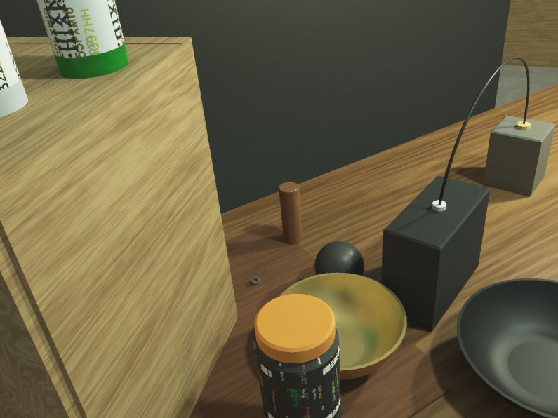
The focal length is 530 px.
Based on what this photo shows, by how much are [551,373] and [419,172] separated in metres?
0.401

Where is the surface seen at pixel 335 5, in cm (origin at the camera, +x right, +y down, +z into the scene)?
(10.4, -37.0, 97.5)

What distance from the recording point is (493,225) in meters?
0.707

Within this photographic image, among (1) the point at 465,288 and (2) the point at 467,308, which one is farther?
(1) the point at 465,288

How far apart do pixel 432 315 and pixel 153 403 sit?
0.288 meters

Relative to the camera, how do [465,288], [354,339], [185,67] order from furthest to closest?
[465,288]
[354,339]
[185,67]

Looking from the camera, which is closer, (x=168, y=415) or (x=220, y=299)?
(x=168, y=415)

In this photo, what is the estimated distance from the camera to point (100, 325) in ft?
1.131

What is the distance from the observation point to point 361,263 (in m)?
0.597

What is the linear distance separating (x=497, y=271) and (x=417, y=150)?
1.047 feet

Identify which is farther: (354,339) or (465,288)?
(465,288)

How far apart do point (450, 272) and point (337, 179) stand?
32.1 centimetres

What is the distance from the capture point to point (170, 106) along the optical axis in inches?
16.01

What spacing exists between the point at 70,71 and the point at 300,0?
2.136 feet

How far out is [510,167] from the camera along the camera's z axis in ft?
2.470

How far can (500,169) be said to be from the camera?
764mm

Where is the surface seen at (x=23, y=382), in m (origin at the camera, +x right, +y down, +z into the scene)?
(-0.153, 0.104, 0.320)

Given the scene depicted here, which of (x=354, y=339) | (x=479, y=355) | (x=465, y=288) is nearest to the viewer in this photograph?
(x=479, y=355)

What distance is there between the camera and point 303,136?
1.068 m

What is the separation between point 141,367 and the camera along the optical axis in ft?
1.312

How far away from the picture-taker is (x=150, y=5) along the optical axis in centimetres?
80.3

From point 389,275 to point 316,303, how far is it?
18.5 cm

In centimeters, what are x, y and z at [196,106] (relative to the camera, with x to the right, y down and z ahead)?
(-7.0, -8.6, 44.9)
